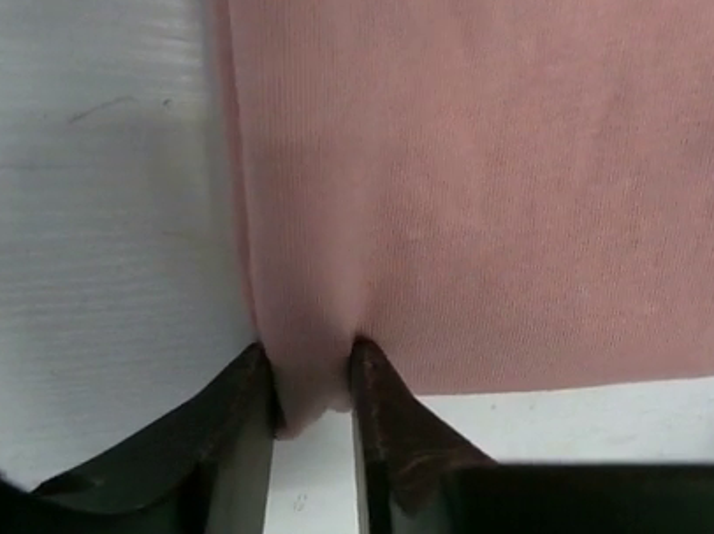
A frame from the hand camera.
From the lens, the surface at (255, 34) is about 11 cm away.
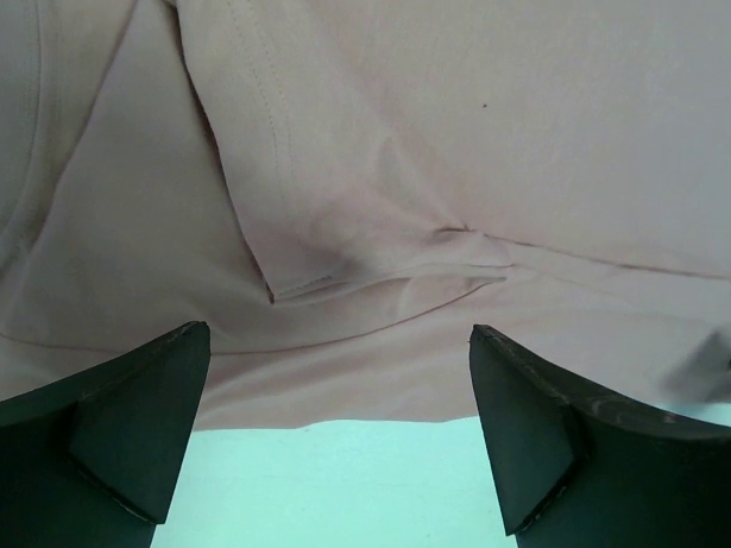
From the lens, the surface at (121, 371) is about 10 cm away.
